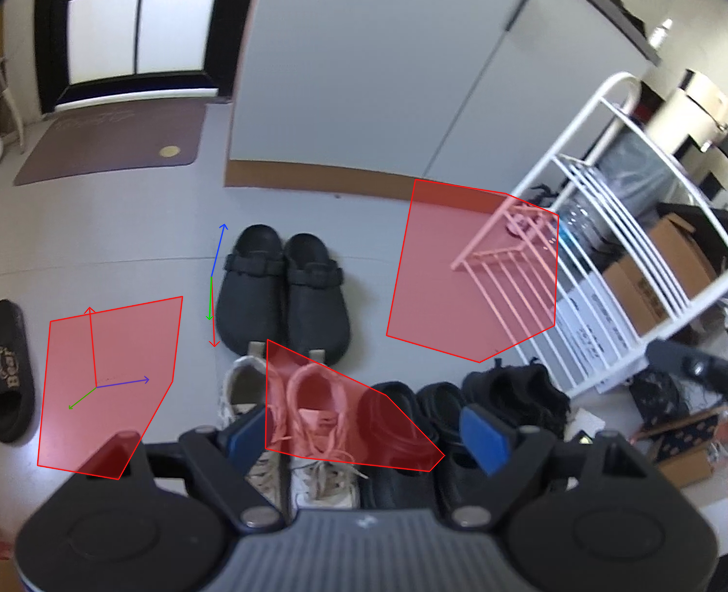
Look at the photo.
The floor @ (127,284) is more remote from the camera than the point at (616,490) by 526 millimetres.
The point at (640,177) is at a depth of 846 millimetres.
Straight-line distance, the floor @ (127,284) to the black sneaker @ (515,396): 775 millimetres.
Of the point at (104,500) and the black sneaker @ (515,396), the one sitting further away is the black sneaker @ (515,396).
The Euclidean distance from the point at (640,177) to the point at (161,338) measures 1344 millimetres.
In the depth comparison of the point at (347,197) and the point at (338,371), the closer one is the point at (338,371).
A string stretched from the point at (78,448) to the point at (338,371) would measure 478 millimetres.
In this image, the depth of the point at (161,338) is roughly 551 millimetres.
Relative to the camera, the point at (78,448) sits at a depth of 393 millimetres.
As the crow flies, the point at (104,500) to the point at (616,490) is 113 millimetres.
